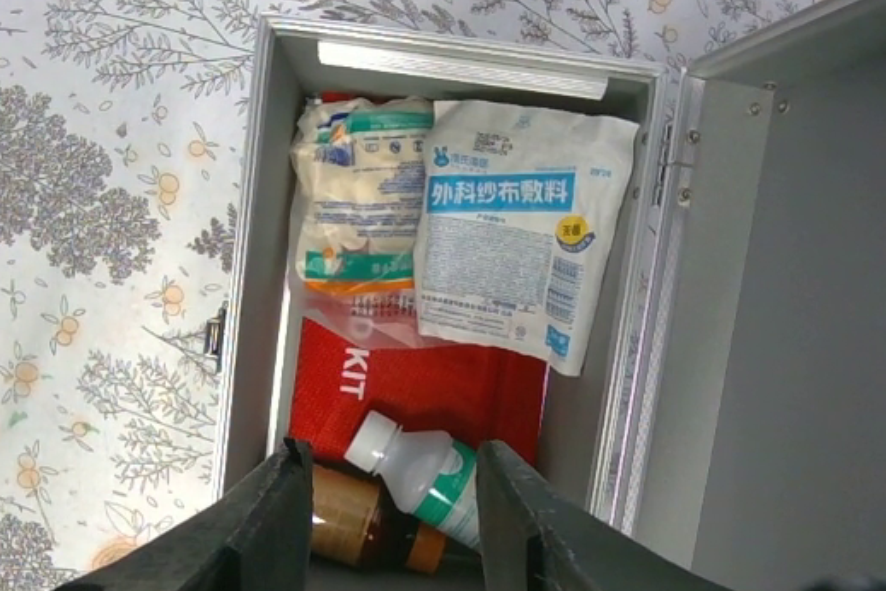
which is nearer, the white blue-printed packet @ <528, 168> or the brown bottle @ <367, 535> white blue-printed packet
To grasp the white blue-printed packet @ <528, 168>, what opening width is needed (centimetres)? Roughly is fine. 9
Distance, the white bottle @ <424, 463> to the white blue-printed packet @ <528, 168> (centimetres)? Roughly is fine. 15
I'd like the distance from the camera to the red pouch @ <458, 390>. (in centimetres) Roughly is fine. 39
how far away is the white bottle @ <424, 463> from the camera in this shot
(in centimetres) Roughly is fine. 36
